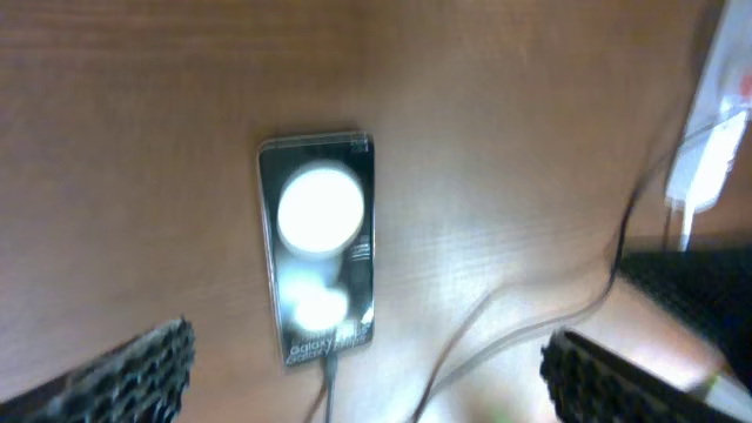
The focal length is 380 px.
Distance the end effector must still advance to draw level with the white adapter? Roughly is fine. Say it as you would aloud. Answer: Twenty-nine centimetres
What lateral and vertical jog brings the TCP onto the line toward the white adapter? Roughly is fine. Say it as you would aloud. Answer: Right thirty-three centimetres / up one centimetre
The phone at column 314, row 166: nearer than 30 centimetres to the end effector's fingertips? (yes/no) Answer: Yes
